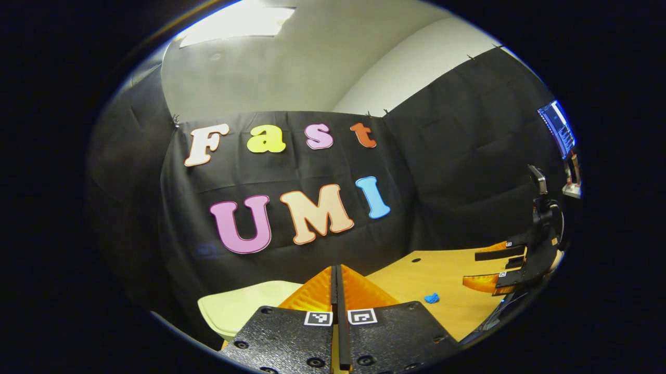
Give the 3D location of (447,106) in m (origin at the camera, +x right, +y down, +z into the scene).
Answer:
(0.740, -0.611, 0.740)

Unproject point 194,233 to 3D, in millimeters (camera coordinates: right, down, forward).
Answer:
(-616, 219, 537)

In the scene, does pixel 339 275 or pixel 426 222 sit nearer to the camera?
pixel 339 275

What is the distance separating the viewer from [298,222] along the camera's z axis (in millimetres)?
736

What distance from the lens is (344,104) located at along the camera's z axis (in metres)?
2.002

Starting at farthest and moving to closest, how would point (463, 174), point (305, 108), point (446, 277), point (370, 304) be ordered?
point (305, 108) → point (463, 174) → point (446, 277) → point (370, 304)

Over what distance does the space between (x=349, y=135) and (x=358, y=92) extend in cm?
118.2

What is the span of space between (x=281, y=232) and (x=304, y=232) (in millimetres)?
104

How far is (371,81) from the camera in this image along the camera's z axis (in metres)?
1.509

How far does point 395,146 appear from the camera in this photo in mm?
1173

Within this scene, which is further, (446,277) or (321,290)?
(446,277)

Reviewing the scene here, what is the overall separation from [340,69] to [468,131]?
1.783m

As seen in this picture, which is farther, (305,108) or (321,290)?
(305,108)

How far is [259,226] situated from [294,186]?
28.0 centimetres

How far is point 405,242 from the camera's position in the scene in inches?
35.29

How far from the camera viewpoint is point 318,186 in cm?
85.3

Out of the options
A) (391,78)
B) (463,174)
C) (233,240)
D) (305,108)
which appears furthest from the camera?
(305,108)

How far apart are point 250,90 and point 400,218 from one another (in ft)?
7.806

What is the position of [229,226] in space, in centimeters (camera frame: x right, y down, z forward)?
(-44.5, 17.6, 61.3)

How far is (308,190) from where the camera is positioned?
0.823 m

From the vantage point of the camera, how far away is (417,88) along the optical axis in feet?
3.404

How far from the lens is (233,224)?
24.52 inches

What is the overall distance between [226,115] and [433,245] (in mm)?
1698
